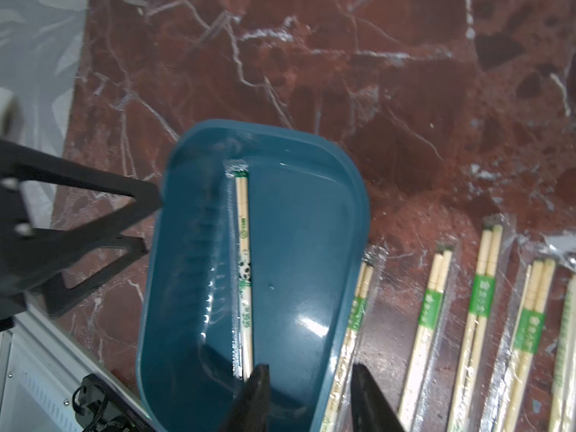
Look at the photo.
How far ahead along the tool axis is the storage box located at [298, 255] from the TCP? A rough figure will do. Close to 13 centimeters.
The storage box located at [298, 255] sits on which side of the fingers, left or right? Easy: left.
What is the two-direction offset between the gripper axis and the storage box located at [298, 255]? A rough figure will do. Go 1 centimeter left and 4 centimeters down.
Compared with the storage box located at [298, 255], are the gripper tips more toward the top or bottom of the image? The gripper tips are nearer the bottom of the image than the storage box located at [298, 255].
